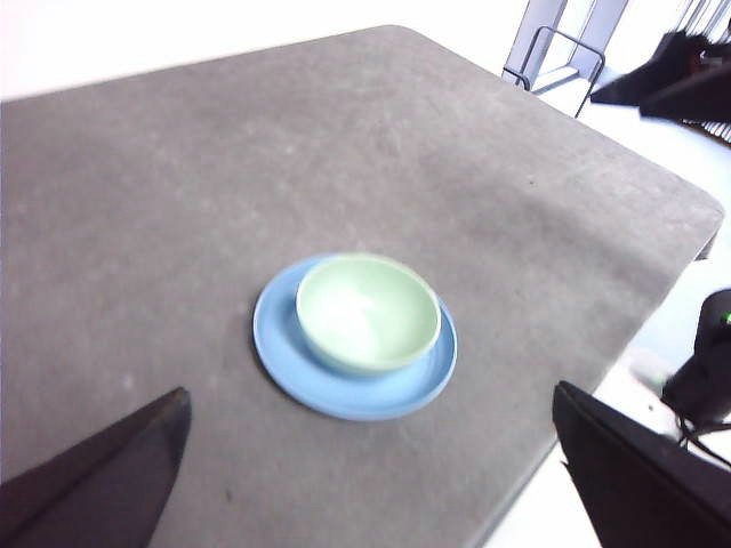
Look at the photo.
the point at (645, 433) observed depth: 10 cm
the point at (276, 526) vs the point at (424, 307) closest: the point at (276, 526)
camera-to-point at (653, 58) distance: 43 cm
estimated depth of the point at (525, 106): 100 cm
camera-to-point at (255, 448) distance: 43 cm
